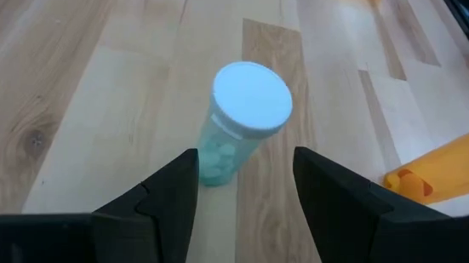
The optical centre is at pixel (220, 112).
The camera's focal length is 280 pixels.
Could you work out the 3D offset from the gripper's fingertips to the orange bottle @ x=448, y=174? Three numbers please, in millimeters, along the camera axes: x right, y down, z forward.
(92, 8, 12)
